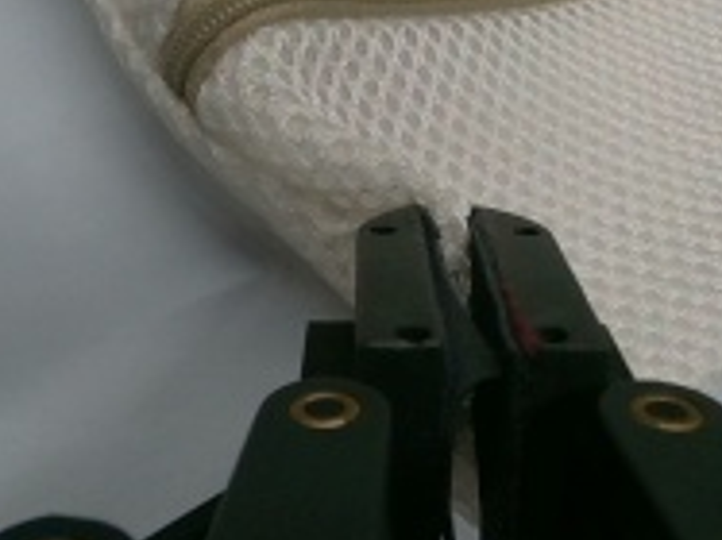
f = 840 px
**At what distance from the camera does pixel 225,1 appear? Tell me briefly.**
Close to 10 cm.

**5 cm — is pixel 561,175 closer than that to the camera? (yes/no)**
No

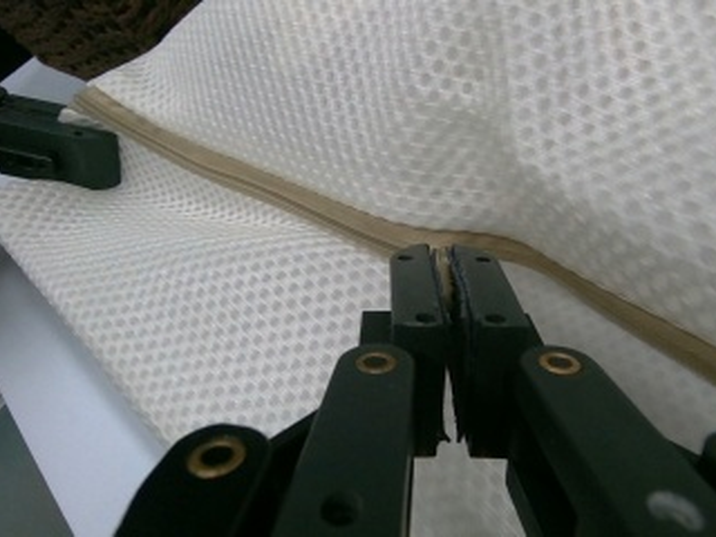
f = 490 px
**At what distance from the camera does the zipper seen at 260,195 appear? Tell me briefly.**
Close to 17 cm.

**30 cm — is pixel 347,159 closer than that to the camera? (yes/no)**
Yes

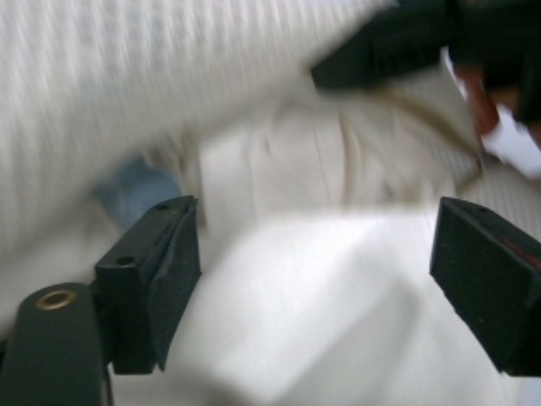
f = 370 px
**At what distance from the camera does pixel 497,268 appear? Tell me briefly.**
Close to 8 cm.

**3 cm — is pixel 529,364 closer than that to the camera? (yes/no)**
No

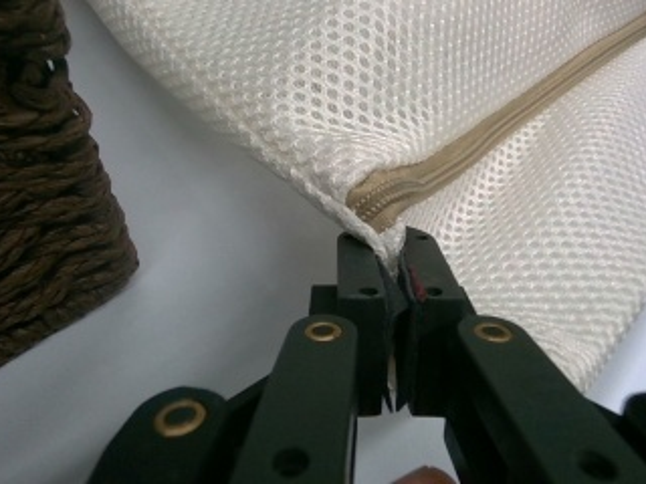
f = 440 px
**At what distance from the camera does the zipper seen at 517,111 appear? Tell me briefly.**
Close to 17 cm.

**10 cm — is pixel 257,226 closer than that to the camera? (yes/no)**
No

